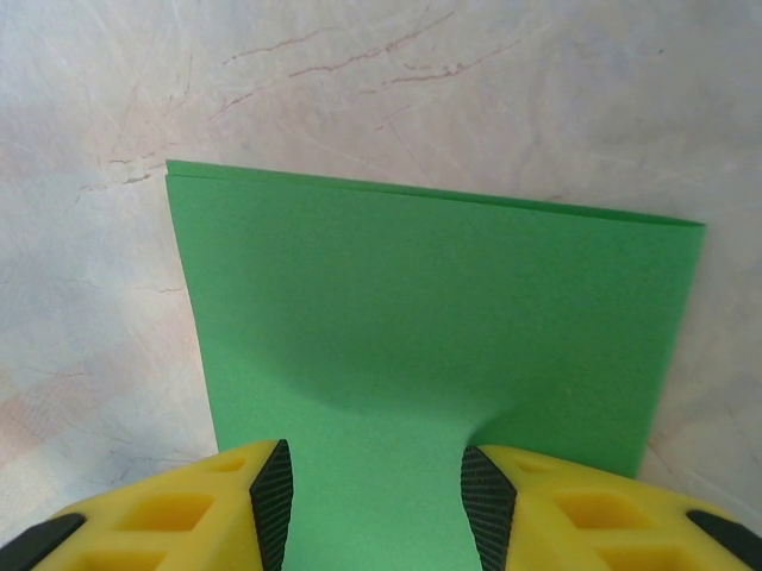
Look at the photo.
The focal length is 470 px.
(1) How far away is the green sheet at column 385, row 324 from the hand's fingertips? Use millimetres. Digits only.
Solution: 29
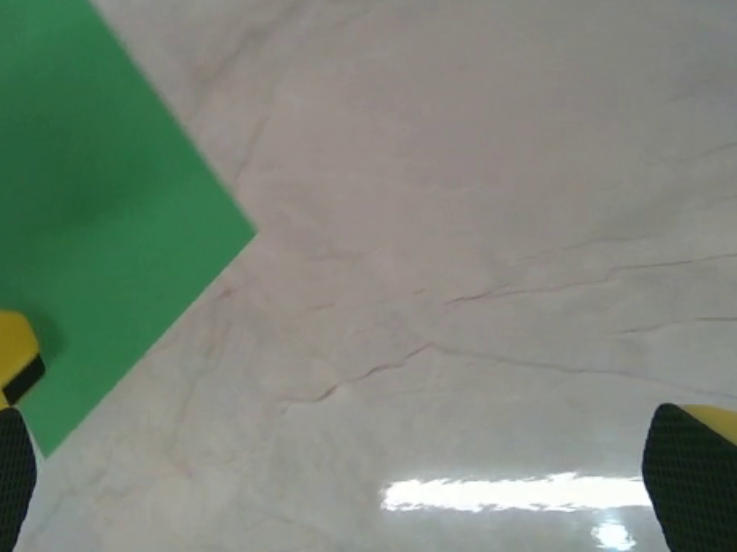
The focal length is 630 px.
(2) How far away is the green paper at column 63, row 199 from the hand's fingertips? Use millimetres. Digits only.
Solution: 236
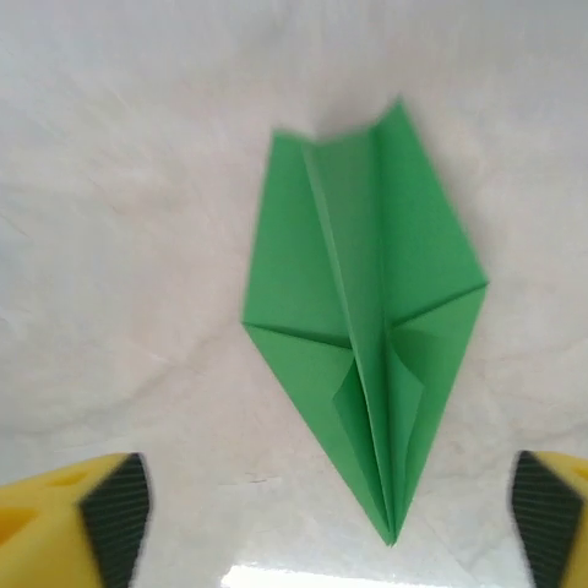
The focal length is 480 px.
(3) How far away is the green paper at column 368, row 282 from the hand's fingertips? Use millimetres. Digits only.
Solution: 137
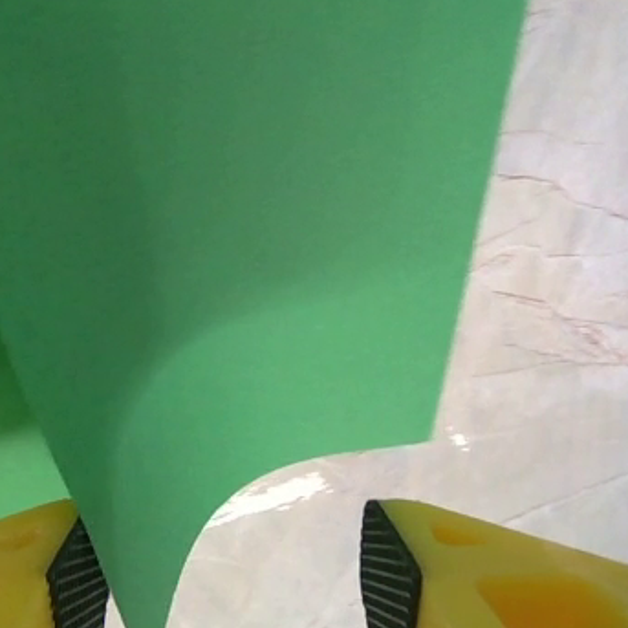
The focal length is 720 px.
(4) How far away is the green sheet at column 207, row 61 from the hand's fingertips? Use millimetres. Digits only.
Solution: 63
